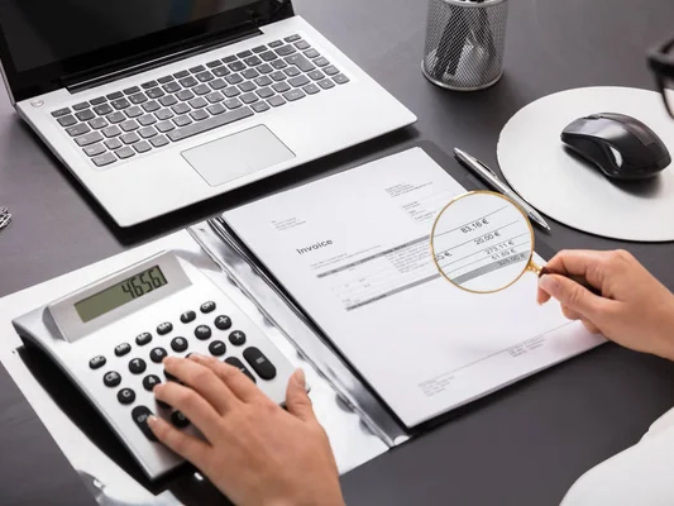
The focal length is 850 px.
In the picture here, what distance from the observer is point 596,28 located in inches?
47.9

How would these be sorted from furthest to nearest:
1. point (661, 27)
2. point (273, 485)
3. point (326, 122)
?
point (661, 27) → point (326, 122) → point (273, 485)

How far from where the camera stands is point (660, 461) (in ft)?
2.13

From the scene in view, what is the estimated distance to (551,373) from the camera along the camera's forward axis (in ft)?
2.58

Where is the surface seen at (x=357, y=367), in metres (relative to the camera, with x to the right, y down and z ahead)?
(0.02, 0.10, 0.77)

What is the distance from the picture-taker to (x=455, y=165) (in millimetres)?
982

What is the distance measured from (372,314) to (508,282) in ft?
0.46

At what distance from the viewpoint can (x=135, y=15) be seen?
1.01 meters

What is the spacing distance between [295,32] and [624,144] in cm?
44

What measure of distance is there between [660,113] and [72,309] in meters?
0.73

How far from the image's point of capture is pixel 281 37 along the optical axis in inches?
43.2

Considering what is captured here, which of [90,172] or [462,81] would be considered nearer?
[90,172]

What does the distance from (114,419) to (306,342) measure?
0.19 meters

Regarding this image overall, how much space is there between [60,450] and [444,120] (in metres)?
0.59

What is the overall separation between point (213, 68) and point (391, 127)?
232 millimetres

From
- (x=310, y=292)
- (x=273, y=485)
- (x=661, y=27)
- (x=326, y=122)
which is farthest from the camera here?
(x=661, y=27)

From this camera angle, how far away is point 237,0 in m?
1.07

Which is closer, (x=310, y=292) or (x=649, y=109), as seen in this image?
(x=310, y=292)

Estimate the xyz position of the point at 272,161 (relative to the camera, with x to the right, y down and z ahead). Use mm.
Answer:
(-72, -103, 954)

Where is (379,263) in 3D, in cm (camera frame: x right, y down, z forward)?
(4, 1, 86)

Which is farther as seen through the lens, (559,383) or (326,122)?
(326,122)

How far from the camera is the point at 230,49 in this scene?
1.07 metres

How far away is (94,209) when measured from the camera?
914 millimetres
